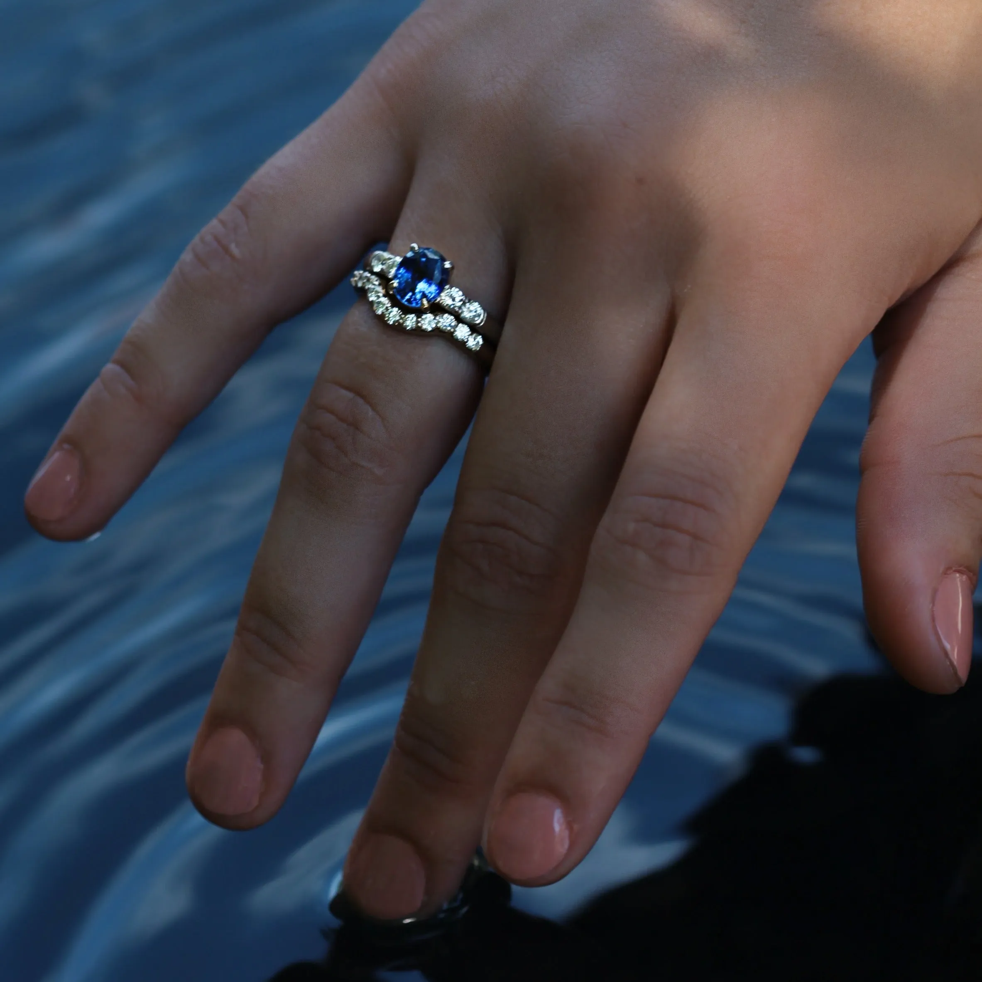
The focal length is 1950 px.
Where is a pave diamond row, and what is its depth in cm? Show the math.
Position in the image: (410, 318)
Endpoints: (354, 272), (480, 348)
Size in pixels = sqrt((480 - 354)^2 + (348 - 272)^2) = 147 px
True size: about 1.8 cm
Distance from the camera = focal length * true size / size in pixels = 1950 * 1.8 / 147 = 23.9 cm
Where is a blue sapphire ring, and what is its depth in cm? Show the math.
Position in the image: (424, 299)
Endpoints: (365, 260), (494, 346)
Size in pixels = sqrt((494 - 365)^2 + (346 - 260)^2) = 155 px
True size: about 1.9 cm
Distance from the camera = focal length * true size / size in pixels = 1950 * 1.9 / 155 = 23.9 cm
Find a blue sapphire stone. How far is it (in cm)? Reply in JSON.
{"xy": [419, 278], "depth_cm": 24.5}
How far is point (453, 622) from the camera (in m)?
0.234
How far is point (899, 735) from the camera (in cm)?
25.0
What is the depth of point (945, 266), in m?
0.242
